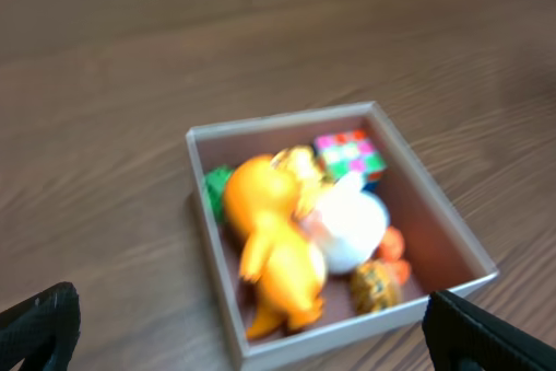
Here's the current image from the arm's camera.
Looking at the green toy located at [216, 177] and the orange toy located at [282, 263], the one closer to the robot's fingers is the orange toy.
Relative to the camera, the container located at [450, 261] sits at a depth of 29.2 cm.
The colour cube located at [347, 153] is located 29.0 cm from the end effector's fingertips.
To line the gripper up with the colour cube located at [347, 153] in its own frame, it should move 9.6 cm to the right and 6.8 cm down.
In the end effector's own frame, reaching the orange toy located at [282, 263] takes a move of 2.2 cm to the right, 10.6 cm down and 14.2 cm forward.
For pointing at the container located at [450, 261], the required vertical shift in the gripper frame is down.
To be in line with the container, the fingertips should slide 16.4 cm to the right.
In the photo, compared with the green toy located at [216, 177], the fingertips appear lower.
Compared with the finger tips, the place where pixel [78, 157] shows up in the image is higher.
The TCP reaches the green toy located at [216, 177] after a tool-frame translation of 3.5 cm to the left, 8.0 cm down and 23.3 cm forward.
